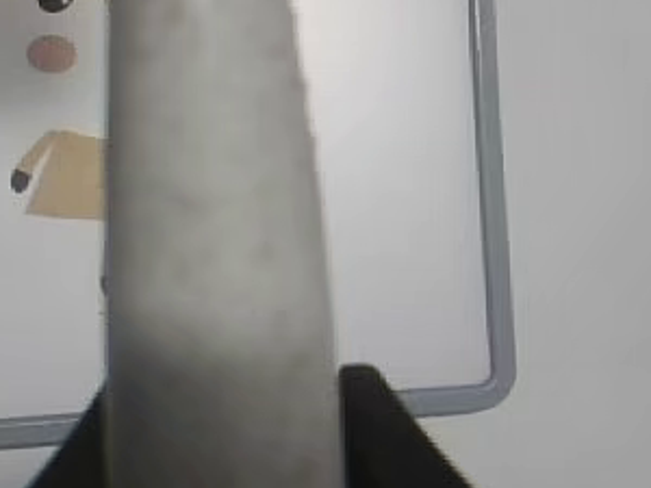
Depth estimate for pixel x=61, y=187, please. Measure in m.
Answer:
0.296 m
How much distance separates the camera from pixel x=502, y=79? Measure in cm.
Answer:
32.5 cm
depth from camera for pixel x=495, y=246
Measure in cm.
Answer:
32.0 cm
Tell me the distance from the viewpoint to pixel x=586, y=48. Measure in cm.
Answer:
33.1 cm
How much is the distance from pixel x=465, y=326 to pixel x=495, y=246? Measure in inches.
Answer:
1.0 in
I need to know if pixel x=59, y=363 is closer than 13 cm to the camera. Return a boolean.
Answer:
false
